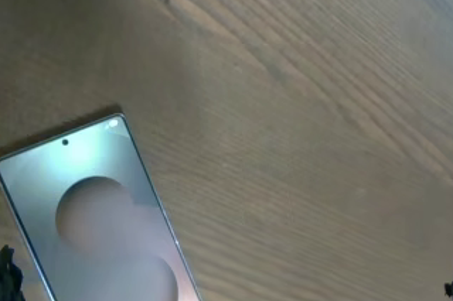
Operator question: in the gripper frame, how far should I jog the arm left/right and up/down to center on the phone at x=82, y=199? 9.4 cm to the left, then 8.8 cm down
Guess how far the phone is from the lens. 26.7 cm
